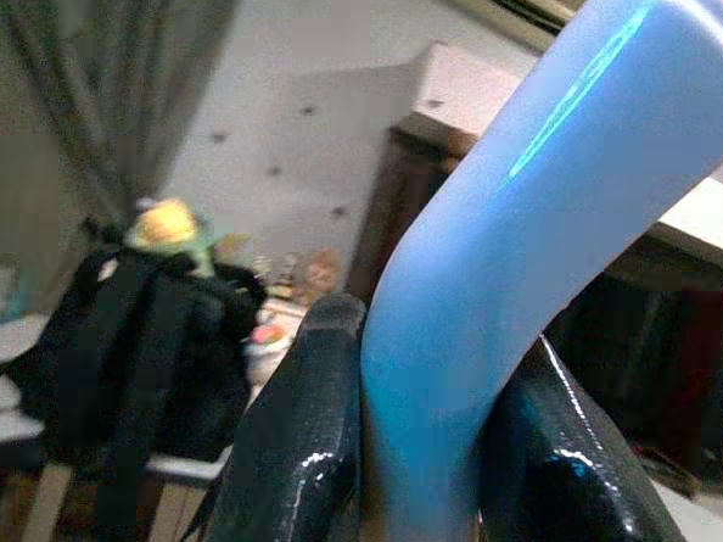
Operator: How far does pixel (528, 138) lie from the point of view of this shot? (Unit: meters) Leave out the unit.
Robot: 0.060
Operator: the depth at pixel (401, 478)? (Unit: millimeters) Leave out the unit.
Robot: 69
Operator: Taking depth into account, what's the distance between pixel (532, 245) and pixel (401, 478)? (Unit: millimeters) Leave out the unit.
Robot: 36
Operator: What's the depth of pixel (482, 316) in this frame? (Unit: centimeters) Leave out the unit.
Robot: 6.1
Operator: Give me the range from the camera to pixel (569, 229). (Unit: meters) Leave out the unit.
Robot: 0.060
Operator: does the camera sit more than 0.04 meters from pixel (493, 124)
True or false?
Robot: true
